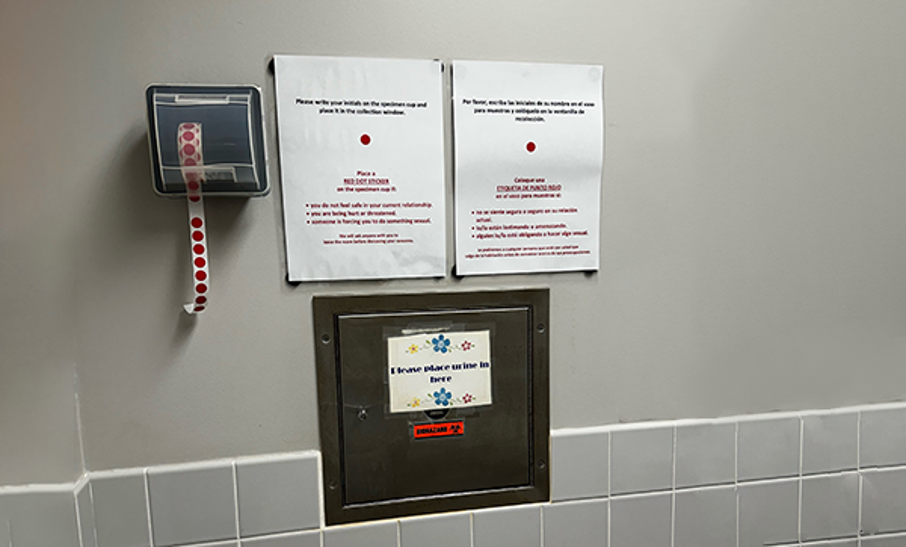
Q1. How much distance separates the camera from the red dot sticker roll?
A1. I'd say 0.899m.

Q2. Now determine: pixel (x=505, y=188) or pixel (x=181, y=126), which is farther from the camera?
A2. Pixel (x=505, y=188) is farther.

Q3. Distance of pixel (x=832, y=183) from the lens?
A3. Close to 1.082m.

Q4. Can you tell how far pixel (x=147, y=197) is from the camera?
A4. About 0.916m.

Q5. Between the red dot sticker roll at (x=195, y=212) and pixel (x=181, y=126), what's the distance?
A5. approx 0.113m

